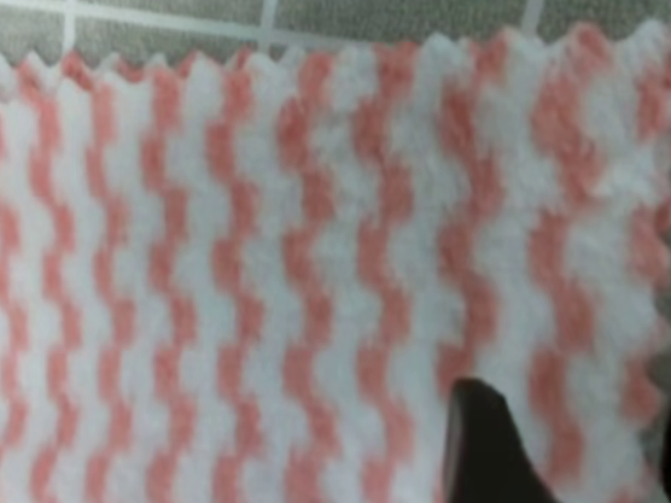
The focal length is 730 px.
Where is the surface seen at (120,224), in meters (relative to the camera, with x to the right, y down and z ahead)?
(-0.045, -0.006, 0.152)

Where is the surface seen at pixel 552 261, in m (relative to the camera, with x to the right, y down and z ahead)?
(0.037, 0.002, 0.129)

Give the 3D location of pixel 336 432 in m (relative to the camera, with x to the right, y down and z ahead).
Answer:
(0.000, 0.035, 0.142)

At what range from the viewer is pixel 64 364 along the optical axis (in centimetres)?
16.0

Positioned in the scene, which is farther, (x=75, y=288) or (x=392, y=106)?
(x=75, y=288)

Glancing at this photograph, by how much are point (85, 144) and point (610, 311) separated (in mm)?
108

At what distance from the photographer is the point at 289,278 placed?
145mm

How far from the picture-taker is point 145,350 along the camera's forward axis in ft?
0.492

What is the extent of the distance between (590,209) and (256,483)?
3.24 inches

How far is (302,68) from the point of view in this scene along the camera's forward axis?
0.138 m

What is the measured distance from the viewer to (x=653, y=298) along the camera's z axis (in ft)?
0.407

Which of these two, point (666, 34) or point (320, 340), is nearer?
point (666, 34)

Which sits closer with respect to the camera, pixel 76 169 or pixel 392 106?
pixel 392 106

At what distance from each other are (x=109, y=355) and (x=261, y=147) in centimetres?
5.6

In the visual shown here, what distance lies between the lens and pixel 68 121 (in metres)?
0.156

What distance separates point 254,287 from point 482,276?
4.5cm

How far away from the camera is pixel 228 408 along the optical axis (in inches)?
5.87

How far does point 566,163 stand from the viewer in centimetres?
12.2

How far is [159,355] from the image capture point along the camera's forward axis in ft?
0.487

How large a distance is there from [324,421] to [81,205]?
0.069 meters
